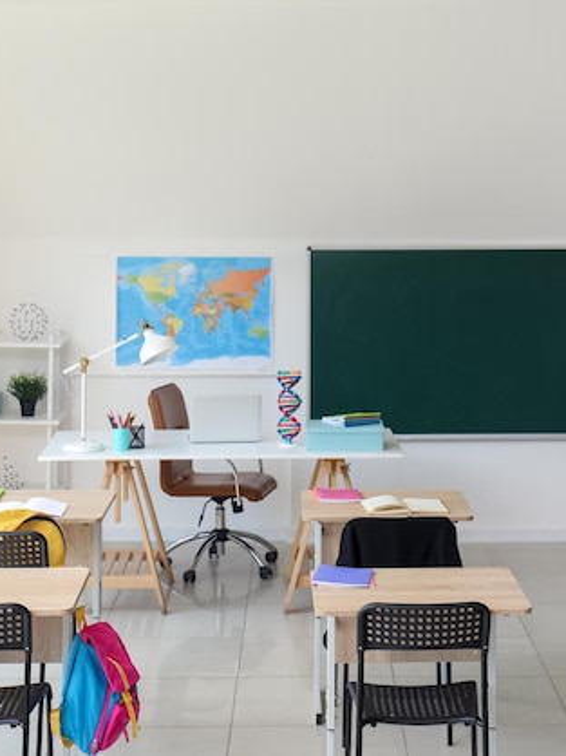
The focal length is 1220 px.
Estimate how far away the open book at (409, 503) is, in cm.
550.0
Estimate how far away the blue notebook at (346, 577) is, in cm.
435.9
